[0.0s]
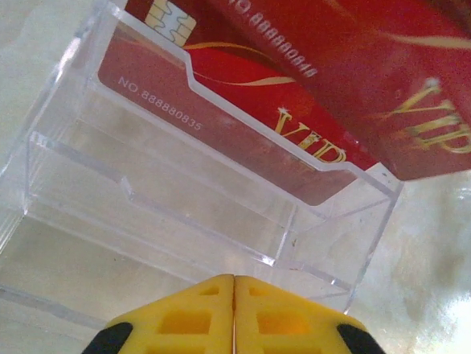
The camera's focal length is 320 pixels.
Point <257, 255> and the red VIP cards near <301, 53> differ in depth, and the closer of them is the red VIP cards near <301, 53>.
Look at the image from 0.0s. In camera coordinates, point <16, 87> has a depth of 11.0 cm.
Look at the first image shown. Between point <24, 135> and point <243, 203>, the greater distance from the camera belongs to point <243, 203>.
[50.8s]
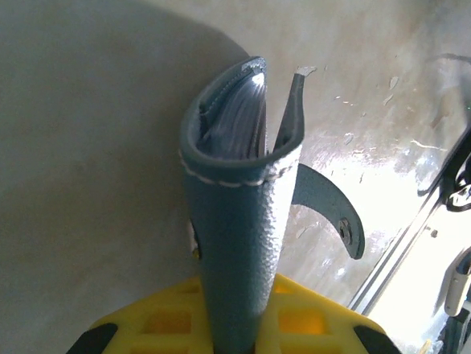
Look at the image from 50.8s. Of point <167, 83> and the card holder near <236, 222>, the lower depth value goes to the card holder near <236, 222>.
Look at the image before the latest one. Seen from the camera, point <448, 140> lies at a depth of 8.4 cm.
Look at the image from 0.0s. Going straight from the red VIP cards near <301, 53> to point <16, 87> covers 9.9 cm.
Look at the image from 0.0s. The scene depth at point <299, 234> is 15.5 cm.
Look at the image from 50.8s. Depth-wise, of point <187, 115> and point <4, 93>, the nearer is point <4, 93>.
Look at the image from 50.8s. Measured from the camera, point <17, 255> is 8.0 cm away.
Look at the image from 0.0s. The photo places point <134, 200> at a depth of 12.3 cm.
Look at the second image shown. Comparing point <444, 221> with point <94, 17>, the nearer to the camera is point <94, 17>.
